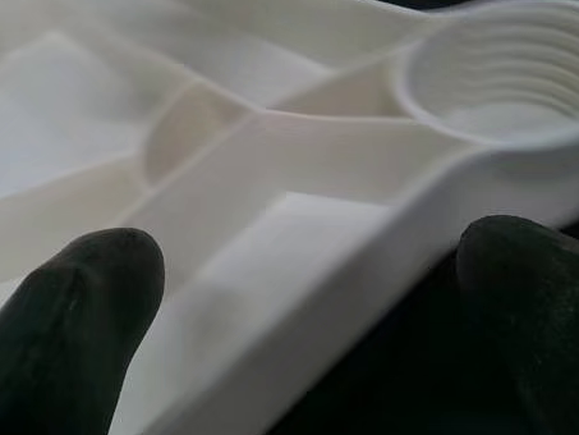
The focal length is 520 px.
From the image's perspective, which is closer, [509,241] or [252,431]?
[509,241]

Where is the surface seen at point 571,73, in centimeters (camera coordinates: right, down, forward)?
(7.5, -3.9, 14.1)

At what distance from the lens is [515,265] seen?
0.274 ft

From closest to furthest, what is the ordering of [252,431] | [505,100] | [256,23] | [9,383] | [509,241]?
[9,383] < [509,241] < [252,431] < [505,100] < [256,23]

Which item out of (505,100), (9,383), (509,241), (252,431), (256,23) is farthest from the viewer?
(256,23)

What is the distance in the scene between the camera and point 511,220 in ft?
0.31

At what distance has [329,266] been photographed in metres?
0.12

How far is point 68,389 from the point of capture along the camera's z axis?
0.204 feet

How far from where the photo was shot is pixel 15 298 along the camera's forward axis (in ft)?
0.23

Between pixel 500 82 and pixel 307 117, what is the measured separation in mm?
54

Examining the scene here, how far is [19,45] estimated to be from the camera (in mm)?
271

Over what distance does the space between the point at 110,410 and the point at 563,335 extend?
64mm

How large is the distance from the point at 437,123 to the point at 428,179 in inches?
0.94

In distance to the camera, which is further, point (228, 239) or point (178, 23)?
point (178, 23)

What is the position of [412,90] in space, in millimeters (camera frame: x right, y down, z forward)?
(34, -35, 145)

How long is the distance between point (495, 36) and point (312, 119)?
0.183 feet

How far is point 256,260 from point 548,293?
76 millimetres

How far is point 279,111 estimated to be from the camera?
0.537 feet

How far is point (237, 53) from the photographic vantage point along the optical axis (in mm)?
213

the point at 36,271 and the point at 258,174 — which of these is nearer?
the point at 36,271

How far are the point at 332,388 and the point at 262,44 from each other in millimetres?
142

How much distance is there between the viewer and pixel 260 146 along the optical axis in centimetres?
14.9

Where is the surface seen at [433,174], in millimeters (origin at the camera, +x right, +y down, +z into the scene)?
(30, -9, 110)
